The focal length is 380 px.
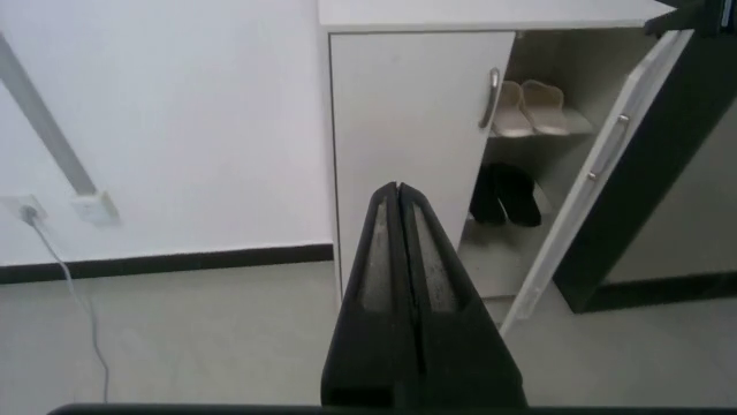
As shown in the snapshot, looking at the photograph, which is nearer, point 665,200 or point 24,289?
point 665,200

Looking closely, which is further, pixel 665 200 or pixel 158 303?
pixel 158 303

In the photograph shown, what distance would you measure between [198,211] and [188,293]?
23.6 centimetres

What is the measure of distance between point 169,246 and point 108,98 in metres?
0.407

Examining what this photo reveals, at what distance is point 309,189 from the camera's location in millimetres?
906

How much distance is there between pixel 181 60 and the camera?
666 mm

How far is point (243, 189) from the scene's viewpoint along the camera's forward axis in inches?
34.58

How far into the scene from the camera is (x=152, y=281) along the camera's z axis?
1.002m

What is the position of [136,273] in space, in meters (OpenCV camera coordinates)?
(-0.615, 0.163, 1.004)

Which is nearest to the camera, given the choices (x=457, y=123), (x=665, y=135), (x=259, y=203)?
(x=457, y=123)

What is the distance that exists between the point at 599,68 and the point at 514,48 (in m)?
0.168

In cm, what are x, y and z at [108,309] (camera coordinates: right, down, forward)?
(-65.2, 24.5, 94.9)

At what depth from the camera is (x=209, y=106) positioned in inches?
28.76

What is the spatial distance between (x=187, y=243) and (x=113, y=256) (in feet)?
0.628

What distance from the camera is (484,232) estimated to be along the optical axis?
100.2cm

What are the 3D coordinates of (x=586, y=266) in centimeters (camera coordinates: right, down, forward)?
(53.6, 13.2, 91.8)

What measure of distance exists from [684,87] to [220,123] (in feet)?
2.780

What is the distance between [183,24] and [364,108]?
0.383m

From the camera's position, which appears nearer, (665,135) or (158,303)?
(665,135)

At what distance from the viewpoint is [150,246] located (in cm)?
96.1

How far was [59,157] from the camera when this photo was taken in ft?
2.434

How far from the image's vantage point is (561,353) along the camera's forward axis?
931 mm

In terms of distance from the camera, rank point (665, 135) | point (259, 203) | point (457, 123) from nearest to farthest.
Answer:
point (457, 123)
point (665, 135)
point (259, 203)
